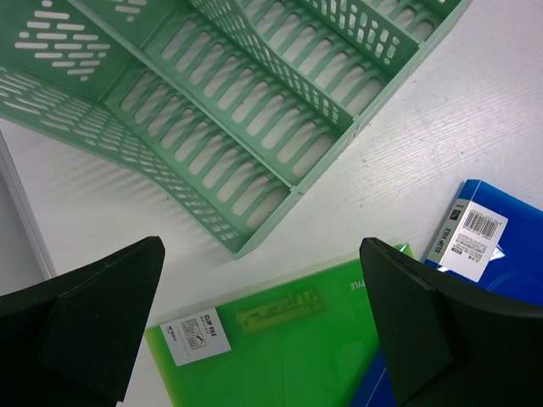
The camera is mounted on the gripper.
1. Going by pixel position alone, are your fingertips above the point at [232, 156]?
No.
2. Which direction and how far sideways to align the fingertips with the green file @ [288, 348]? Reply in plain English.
Approximately 0.9 in to the right.
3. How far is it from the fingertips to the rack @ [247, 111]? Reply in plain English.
About 10.3 in from the rack @ [247, 111].
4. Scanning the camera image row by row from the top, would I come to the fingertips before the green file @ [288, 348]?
Yes.
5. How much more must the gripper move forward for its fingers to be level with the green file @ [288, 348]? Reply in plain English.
1.1 in.
